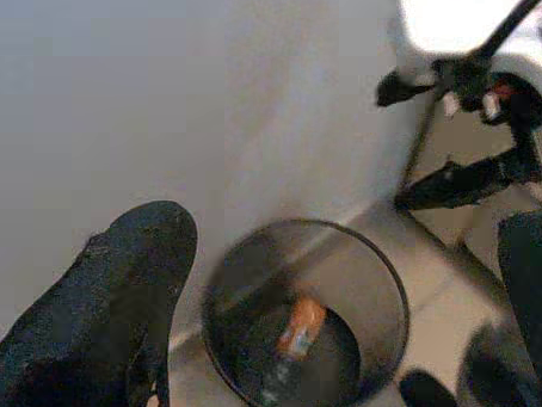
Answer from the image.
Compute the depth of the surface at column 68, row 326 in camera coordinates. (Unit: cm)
6.3 cm
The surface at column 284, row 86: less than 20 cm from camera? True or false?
False
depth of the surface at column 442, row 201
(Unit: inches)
12.2 in
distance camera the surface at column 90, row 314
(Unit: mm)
65 mm
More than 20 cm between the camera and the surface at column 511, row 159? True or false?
True
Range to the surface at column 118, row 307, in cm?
6.9 cm
